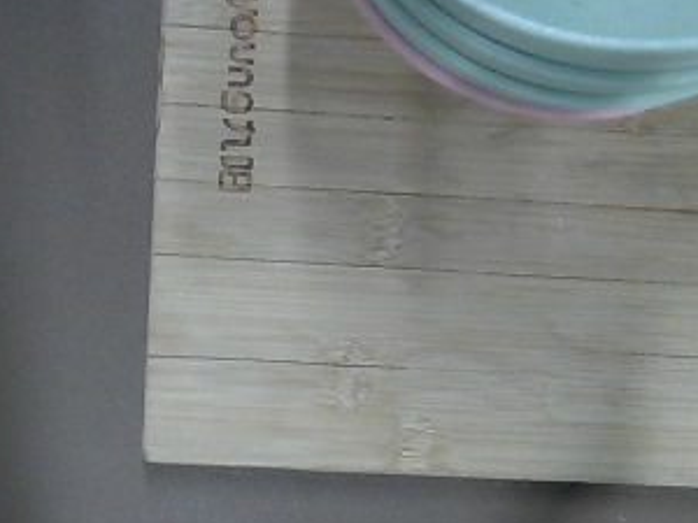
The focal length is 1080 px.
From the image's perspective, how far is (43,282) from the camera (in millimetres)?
329

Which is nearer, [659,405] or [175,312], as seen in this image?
[175,312]

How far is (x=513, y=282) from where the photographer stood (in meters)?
0.34

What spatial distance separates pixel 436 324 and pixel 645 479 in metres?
0.08

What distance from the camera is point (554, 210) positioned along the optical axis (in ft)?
1.11

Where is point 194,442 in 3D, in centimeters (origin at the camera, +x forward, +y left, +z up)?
(32.4, 4.7, -5.6)

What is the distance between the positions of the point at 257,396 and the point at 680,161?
0.15 meters

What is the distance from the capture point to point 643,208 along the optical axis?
34.2cm

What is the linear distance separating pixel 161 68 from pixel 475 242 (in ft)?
0.35

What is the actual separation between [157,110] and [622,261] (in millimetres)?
151

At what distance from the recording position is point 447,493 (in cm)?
35.0

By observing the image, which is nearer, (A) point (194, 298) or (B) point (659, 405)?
(A) point (194, 298)

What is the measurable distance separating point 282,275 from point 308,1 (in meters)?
0.08

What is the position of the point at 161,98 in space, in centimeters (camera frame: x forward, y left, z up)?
(32.0, 5.6, 4.8)

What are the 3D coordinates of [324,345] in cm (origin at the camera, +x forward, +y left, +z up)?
(32.9, 0.8, -2.6)

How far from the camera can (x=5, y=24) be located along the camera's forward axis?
0.33m

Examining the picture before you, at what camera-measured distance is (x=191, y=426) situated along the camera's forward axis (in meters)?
0.32

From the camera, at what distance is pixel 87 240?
0.33 metres

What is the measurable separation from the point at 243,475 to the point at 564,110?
0.502 ft

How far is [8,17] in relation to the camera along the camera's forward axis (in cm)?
32.7
